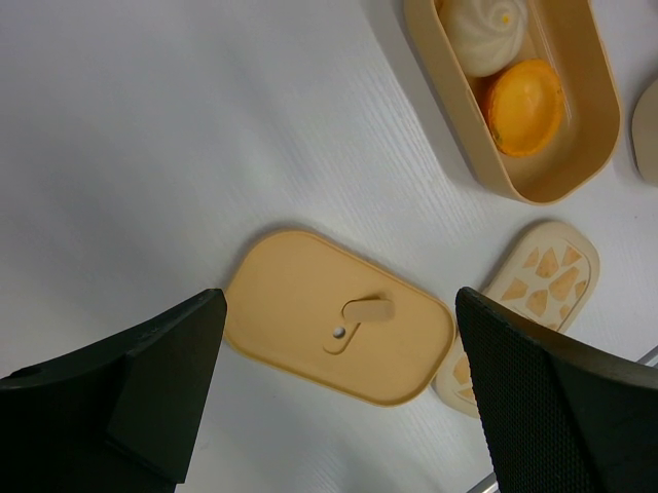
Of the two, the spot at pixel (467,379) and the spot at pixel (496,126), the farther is the spot at pixel (467,379).
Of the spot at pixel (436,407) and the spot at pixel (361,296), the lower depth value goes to the spot at pixel (361,296).
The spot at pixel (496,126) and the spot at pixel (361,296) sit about 15.1cm from each other.
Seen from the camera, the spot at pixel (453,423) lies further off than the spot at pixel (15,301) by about 12.6cm.
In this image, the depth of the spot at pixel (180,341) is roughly 10.9cm.
